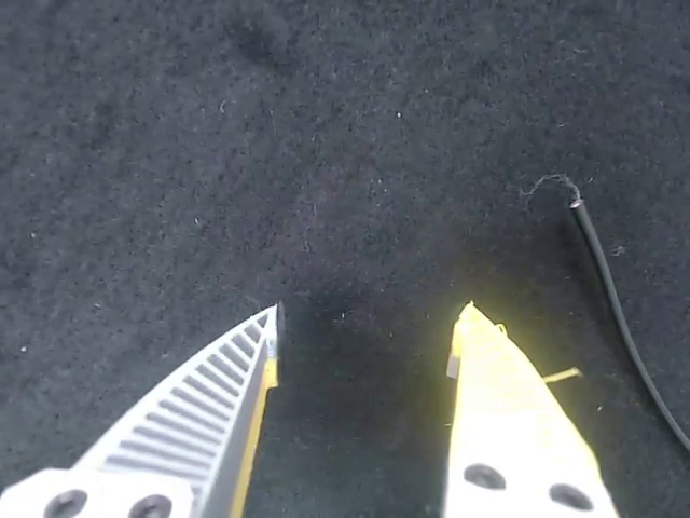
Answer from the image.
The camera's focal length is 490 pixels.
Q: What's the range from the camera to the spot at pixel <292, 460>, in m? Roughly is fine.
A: That's 0.14 m.
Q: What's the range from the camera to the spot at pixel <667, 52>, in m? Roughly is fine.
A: That's 0.15 m.
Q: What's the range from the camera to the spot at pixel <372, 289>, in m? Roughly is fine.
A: That's 0.14 m.
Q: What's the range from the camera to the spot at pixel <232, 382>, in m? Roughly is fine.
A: That's 0.10 m.
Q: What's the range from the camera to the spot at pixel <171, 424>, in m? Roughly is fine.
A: That's 0.09 m.
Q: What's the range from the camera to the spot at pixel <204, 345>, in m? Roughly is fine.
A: That's 0.14 m.
